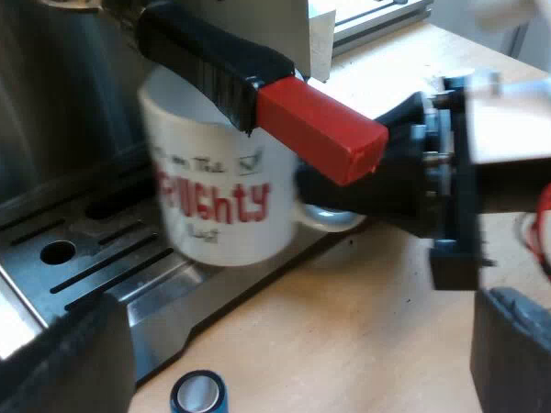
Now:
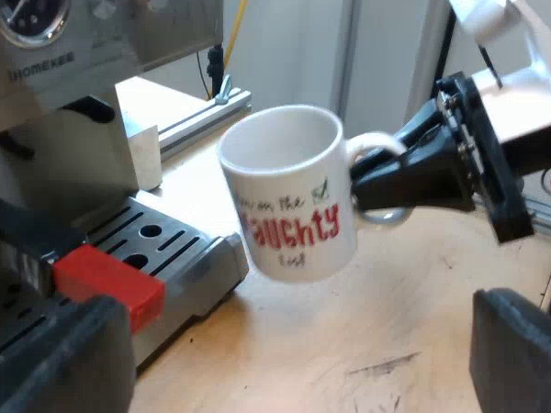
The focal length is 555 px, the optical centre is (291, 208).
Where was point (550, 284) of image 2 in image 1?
out of view
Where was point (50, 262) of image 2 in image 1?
[255, 86]
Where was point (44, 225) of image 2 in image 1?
[248, 49]
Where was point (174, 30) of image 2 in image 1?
out of view
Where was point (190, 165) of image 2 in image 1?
[359, 66]
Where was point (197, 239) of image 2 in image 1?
hidden
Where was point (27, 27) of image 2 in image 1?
out of view
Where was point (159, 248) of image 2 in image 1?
hidden
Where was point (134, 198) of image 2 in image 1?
[305, 84]
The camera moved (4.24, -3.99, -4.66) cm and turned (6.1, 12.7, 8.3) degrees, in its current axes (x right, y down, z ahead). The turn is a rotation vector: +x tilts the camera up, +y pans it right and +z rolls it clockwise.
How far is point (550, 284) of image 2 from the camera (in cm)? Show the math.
Match in image 1: out of view, so can't triangulate
Depth by eye ≈ 55.9 cm
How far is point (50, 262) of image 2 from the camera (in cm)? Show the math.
Match in image 1: (255, 86)
Lens distortion: small
With the camera's turn undone = (255, 86) rotated by (-6.1, -12.7, -8.3) degrees = (116, 159)
Shift in y = 159 − 262 = -103 px
Pixels from centre = 159 − 208 = -49 px
Depth = (focal length × move down − pixels from centre × move ahead) / shift = (555 × (-3.99) − (-49) × (-4.66)) / (-103) = (-2214.45 − 228.34) / (-103) = -2442.79 / (-103) = 23.7 cm
